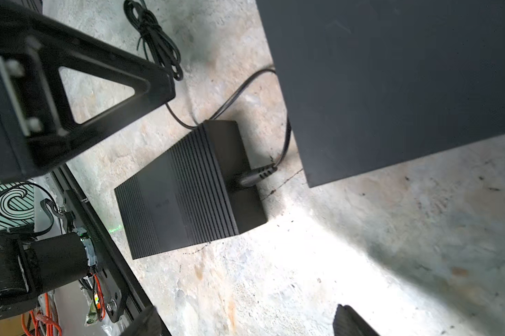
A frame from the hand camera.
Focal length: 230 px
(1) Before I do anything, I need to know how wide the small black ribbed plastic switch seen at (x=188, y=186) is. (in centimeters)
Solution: about 6.4 cm
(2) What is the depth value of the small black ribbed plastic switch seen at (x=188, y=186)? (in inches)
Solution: about 6.0 in
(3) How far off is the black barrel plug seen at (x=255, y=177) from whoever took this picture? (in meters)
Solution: about 0.136 m
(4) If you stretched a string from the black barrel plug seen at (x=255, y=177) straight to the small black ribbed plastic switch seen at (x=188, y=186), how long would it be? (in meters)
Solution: about 0.047 m
